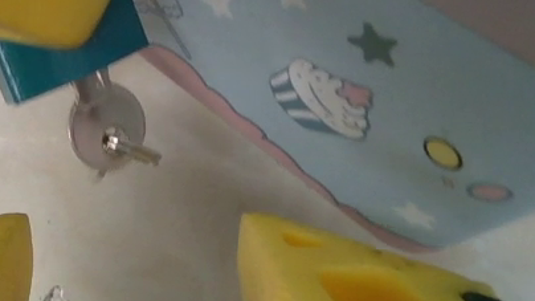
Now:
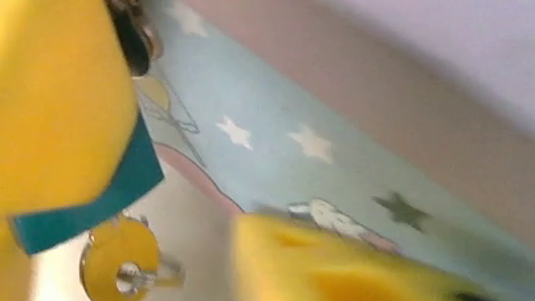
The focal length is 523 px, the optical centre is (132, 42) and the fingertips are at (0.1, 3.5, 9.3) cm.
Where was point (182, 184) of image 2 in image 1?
[169, 89]
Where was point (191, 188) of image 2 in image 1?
[177, 90]
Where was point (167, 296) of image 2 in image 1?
[145, 170]
